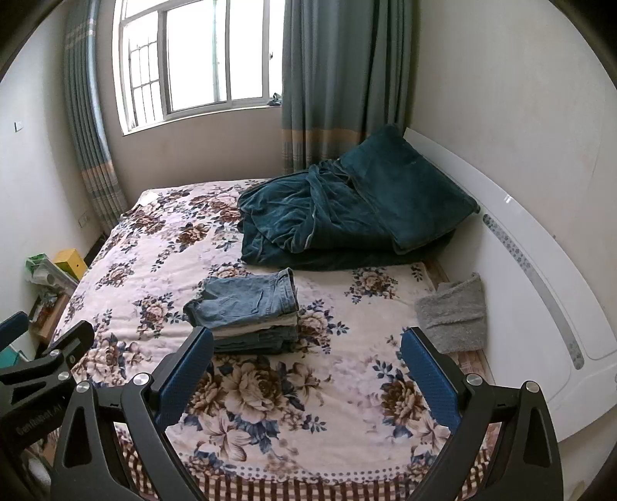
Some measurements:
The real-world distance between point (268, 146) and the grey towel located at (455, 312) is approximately 1.68 m.
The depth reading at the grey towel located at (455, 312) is 0.76 m.
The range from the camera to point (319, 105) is 1.43 m.
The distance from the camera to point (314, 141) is 1.63 m.
